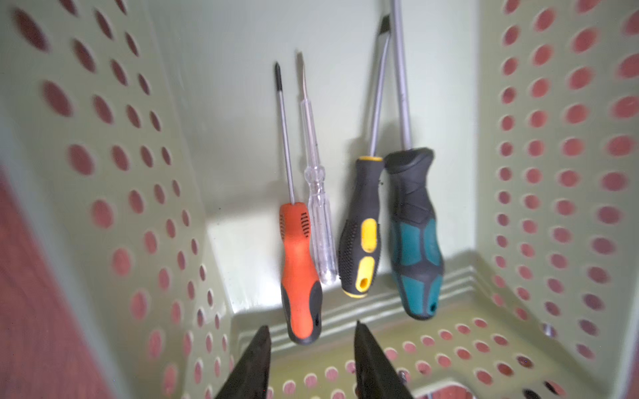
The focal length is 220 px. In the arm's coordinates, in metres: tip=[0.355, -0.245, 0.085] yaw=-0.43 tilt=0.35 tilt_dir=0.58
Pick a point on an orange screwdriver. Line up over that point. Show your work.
Orange screwdriver: at (300, 279)
Spot straight below the gripper: (303, 278)
Error right in the image ≈ -0.002 m
Error up in the image ≈ 0.000 m
Image right, in the arm's axes = (cos(yaw), sin(yaw)) = (cos(-0.43), sin(-0.43)) = (0.909, -0.417)
Image up, in the arm's axes = (-sin(yaw), cos(yaw)) = (0.417, 0.909)
Move = error right * image right + error up * image up = -0.002 * (0.909, -0.417) + 0.000 * (0.417, 0.909) = (-0.002, 0.001) m
New position = tip + move = (0.355, -0.245) + (-0.002, 0.001) = (0.353, -0.244) m
Distance to move = sqrt((-0.002)^2 + 0.001^2) = 0.002 m
Lined up already (within 0.02 m)? 0.002 < 0.02, so yes
